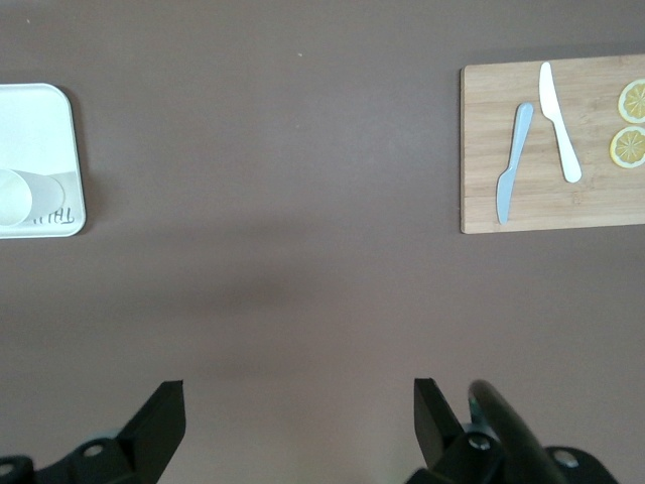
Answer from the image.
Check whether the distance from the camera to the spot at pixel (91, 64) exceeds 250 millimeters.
yep
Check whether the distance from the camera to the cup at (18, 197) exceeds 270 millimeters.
yep
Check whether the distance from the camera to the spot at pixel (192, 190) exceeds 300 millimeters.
yep
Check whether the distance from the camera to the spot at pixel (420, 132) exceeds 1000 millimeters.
nope
